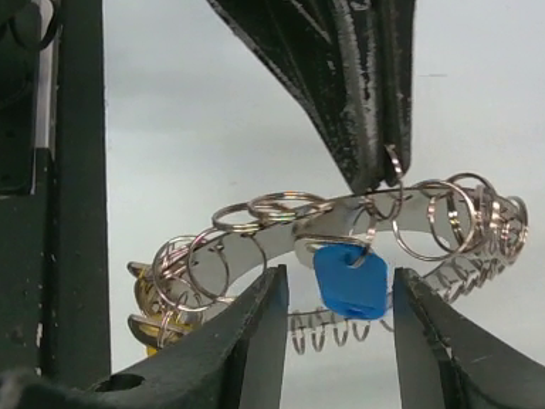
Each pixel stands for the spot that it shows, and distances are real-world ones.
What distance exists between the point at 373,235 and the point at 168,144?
34.5 centimetres

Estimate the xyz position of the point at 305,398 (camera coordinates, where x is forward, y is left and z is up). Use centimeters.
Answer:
(37.0, -2.3, -13.0)

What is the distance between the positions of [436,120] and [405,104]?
0.407 m

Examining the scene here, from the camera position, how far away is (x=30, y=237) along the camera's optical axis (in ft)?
1.348

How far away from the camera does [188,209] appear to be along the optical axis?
43.9 cm

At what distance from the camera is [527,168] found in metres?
0.497

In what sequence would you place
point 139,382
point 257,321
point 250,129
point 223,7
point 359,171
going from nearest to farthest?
point 139,382, point 257,321, point 359,171, point 223,7, point 250,129

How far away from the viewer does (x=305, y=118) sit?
0.499m

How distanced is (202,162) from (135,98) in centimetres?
8.6

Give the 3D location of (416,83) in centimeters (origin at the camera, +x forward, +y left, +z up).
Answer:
(53.8, -14.3, 12.0)

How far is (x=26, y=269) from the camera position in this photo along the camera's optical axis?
39.9 cm

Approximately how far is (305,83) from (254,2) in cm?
3.0

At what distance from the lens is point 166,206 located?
1.439 ft

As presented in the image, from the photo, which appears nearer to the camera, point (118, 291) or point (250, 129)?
point (118, 291)

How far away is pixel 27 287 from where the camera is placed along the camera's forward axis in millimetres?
392

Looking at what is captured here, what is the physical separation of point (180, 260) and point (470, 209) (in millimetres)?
85

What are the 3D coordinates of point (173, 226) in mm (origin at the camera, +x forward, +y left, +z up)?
(430, 73, -17)

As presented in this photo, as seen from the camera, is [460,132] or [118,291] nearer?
[118,291]

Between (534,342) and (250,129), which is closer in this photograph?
(534,342)

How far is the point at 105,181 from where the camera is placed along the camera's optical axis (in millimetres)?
451

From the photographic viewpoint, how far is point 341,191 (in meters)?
0.460

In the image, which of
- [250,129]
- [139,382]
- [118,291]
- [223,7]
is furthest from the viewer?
[250,129]

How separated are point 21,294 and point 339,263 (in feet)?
1.005
